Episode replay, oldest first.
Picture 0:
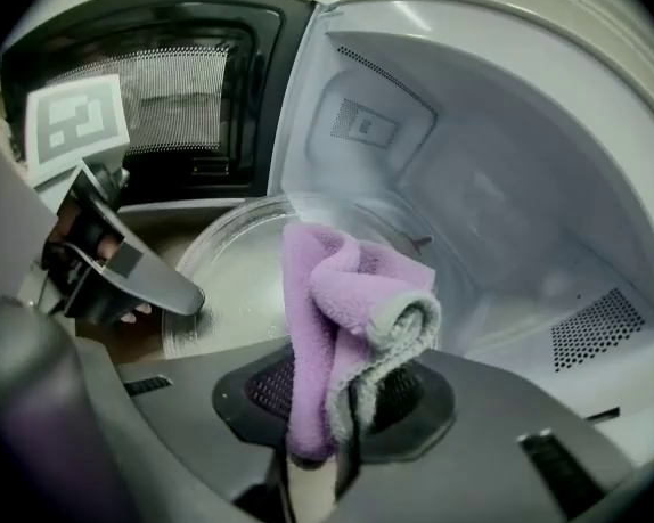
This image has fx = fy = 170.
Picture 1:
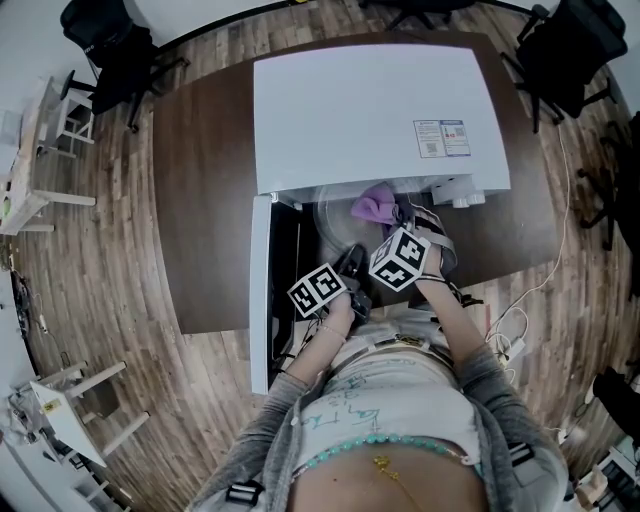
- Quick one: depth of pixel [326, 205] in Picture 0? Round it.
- 21cm
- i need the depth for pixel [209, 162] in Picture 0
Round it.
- 17cm
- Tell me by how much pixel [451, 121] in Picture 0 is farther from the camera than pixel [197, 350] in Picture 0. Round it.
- 8cm
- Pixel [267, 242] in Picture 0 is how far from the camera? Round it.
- 17cm
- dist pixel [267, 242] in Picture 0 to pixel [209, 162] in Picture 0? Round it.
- 13cm
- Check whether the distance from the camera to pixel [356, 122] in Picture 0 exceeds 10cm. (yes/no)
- yes
